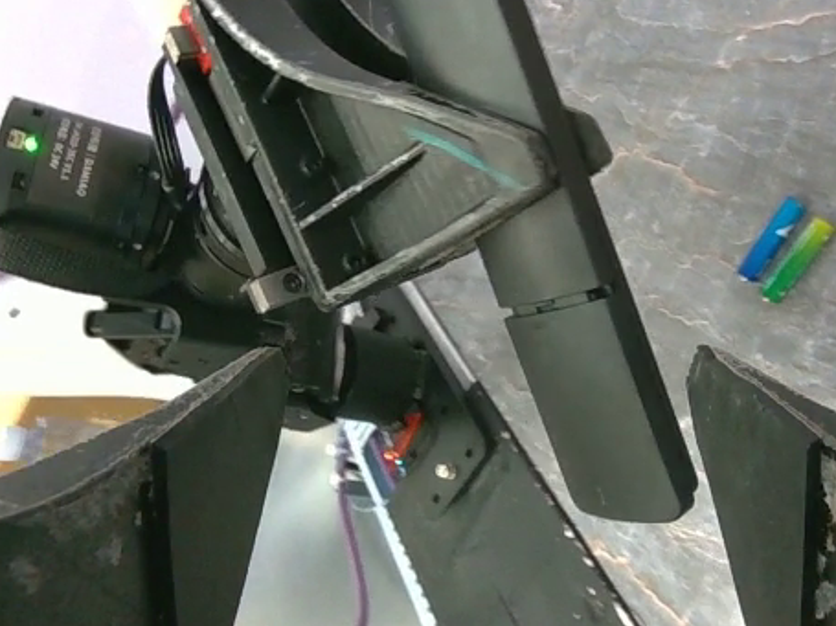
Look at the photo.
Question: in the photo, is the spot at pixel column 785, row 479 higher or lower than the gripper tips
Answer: lower

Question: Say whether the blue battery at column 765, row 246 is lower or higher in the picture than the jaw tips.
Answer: higher

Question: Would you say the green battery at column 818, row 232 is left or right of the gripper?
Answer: right

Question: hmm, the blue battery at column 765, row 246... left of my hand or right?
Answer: right

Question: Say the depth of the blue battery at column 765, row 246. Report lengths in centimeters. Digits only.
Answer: 33.4

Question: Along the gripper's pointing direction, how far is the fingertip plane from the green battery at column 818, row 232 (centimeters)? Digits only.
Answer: 13.4

